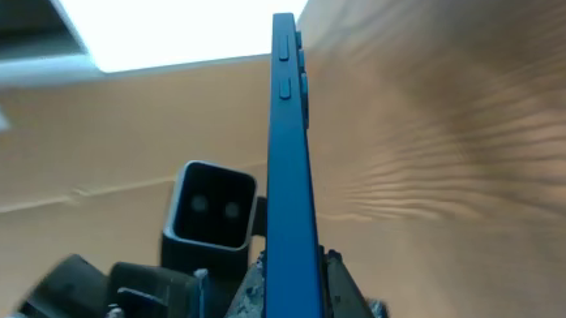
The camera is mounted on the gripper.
Input: I want to know how far point column 359, row 82 is from point column 142, row 155. Measure in cm.
Output: 45.2
Input: Can you tell if point column 489, row 22 is more than 20 centimeters away from the camera? Reply YES or NO.
Output: YES.
Input: the depth at point column 142, row 155, in cm?
Output: 78.9
Input: Is point column 455, row 121 nearer the camera than point column 270, row 1 is? Reply YES or NO.
Output: YES.
Input: How far is point column 127, row 59 to point column 455, row 121, in cm?
Output: 62.9
Input: In this picture, how far from the camera is point column 472, row 78, in cm?
Output: 32.8
Input: Estimate depth: point column 127, row 59. Measure in cm.
Output: 78.3
